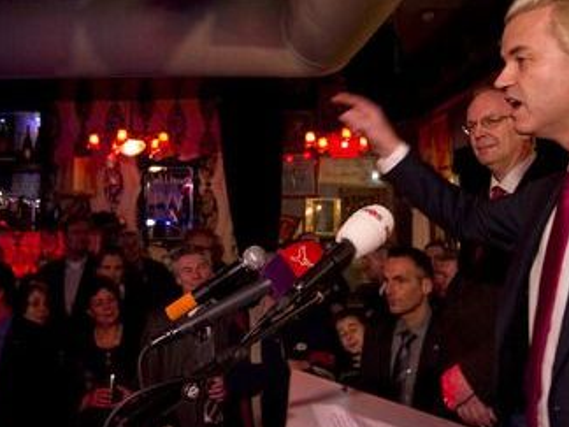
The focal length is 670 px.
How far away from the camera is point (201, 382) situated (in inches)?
54.0

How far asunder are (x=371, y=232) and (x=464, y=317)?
5.16 ft

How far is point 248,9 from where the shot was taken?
4718 mm

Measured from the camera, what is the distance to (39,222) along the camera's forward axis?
811cm

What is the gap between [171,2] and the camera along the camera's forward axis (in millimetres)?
4698

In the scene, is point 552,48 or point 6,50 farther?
point 6,50

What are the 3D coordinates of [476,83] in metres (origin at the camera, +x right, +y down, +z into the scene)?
(1.74, -1.22, 6.68)

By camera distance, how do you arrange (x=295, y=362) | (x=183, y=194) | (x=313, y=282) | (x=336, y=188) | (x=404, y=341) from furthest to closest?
(x=336, y=188) > (x=183, y=194) > (x=295, y=362) > (x=404, y=341) > (x=313, y=282)

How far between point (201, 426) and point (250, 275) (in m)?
0.35

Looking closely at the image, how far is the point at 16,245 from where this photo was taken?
758 centimetres

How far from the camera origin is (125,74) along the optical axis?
4.97 metres

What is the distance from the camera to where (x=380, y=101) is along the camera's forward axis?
8482mm

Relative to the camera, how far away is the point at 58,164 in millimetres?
8167

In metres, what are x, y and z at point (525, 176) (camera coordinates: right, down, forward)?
(0.87, -0.14, 2.70)

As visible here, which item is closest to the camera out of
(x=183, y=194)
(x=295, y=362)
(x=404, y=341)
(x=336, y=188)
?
(x=404, y=341)

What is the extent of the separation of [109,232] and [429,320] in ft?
14.2

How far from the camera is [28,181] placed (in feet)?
27.0

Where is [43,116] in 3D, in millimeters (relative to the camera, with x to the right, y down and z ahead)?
(-2977, -1191, 7850)

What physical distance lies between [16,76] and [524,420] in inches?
171

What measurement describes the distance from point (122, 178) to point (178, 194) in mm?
751

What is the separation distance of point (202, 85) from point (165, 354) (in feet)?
13.7

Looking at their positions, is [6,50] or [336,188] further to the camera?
[336,188]

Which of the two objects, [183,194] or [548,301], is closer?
[548,301]
